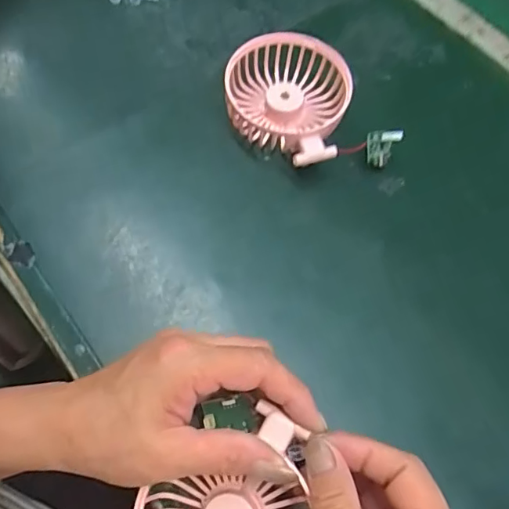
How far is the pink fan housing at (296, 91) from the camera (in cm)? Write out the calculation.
Endpoints: (293, 31), (294, 166)
Real size ≈ 9.8 cm
Apparent size = √((294 - 293)² + (166 - 31)²) = 135 px
Focal length ≈ 510 px
Distance = focal length · real size / apparent size = 510 · 9.8 / 135 = 37.0 cm
